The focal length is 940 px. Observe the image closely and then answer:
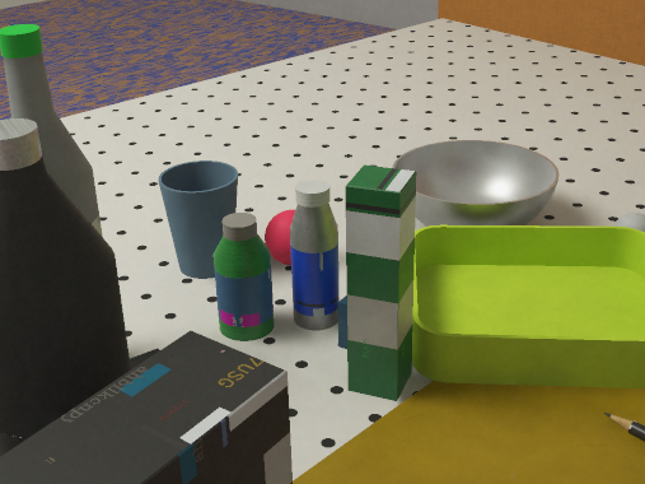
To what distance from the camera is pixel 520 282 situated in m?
0.915

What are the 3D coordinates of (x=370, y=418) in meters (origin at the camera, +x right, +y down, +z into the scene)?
(0.038, 0.139, 0.742)

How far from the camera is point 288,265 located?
0.965 meters

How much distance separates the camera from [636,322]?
0.848 meters

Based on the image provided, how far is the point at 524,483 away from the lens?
2.205 feet

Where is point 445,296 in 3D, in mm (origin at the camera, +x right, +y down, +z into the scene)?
(116, 51, 895)

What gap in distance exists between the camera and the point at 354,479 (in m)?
0.677

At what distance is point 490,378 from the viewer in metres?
0.774

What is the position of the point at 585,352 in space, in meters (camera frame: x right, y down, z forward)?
(0.207, 0.087, 0.756)

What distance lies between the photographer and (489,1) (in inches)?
67.71

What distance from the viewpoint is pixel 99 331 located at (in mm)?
479

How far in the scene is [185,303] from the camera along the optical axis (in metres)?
0.901
